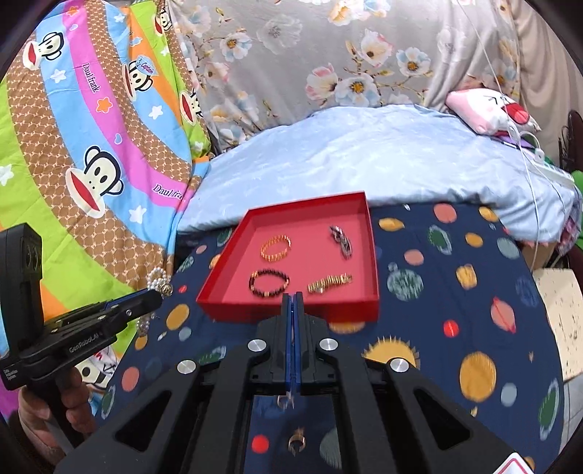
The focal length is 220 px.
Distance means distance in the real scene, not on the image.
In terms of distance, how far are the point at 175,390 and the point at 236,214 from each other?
47.4 centimetres

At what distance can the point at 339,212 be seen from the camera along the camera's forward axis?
16.98 inches

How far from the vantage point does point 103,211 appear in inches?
17.56

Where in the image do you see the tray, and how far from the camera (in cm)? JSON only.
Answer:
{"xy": [311, 258], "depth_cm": 37.2}

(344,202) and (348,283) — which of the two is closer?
(348,283)

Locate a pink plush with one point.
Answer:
(488,109)

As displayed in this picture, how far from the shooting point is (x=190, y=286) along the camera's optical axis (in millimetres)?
408

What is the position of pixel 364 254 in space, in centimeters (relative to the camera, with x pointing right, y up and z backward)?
(11.2, -1.4, -34.2)

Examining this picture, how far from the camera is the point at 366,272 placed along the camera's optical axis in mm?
313

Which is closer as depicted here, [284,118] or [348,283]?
[348,283]

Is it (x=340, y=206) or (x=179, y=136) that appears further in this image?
(x=179, y=136)

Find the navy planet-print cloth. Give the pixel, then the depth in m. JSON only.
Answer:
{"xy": [437, 292], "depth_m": 0.249}

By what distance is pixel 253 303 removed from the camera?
26.4 cm

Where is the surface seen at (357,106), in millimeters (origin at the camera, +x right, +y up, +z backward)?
(332, 710, -959)

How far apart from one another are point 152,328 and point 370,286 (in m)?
0.385

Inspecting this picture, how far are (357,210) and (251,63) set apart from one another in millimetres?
988

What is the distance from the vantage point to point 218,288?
13.62 inches

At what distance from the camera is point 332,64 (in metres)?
0.800

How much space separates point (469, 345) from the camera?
7.04 inches

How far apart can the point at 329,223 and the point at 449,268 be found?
237mm
